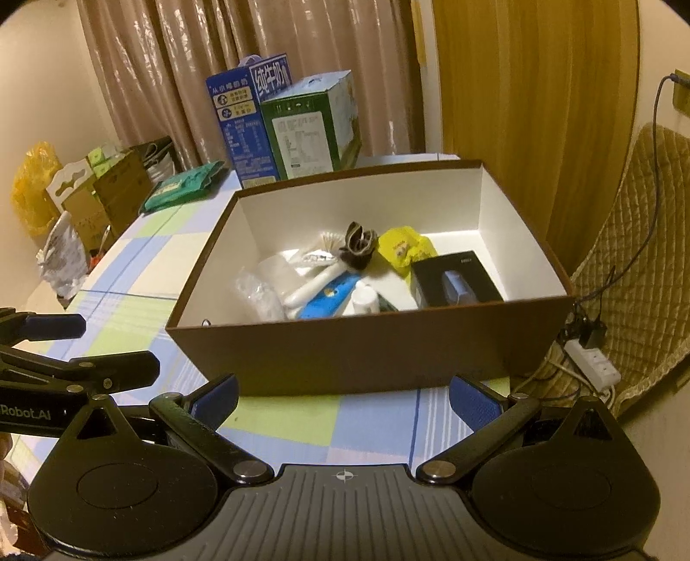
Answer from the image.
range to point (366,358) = 10 inches
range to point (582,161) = 22 inches
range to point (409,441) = 10 inches
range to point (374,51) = 42 inches
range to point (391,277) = 16 inches
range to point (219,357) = 10 inches
